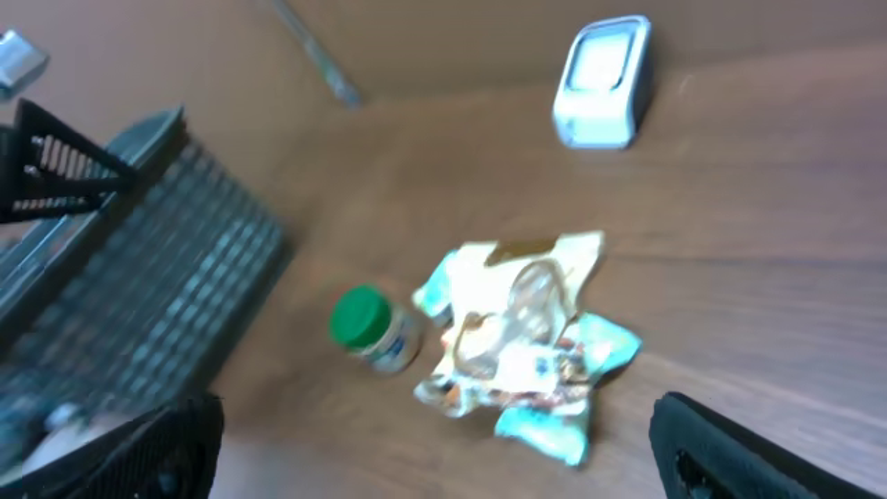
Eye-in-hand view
Operator question: is the jar to the gripper's left in this view?
(A) No
(B) Yes
Answer:
B
In gripper-forward terms, how far away is the jar from the tips?
(A) 143 mm
(B) 67 mm
(C) 305 mm
(D) 32 mm
Answer:
C
